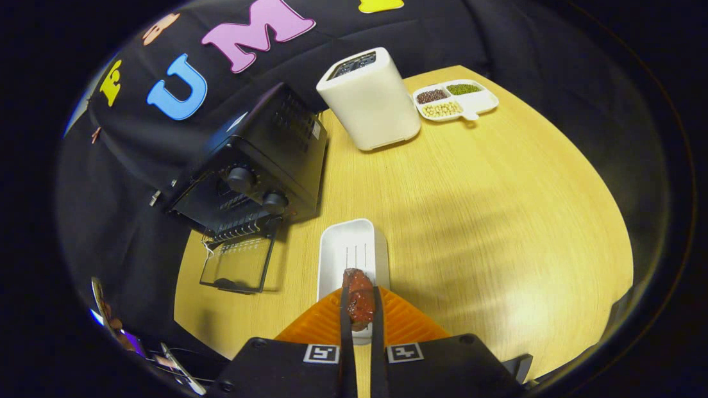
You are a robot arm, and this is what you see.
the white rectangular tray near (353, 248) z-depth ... 0.24m
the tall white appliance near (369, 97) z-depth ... 0.26m
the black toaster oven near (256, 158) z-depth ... 0.22m
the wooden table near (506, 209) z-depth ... 0.19m
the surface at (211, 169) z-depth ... 0.23m
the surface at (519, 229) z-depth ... 0.17m
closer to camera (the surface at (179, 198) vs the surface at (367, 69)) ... The surface at (367, 69)
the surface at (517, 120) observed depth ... 0.24m
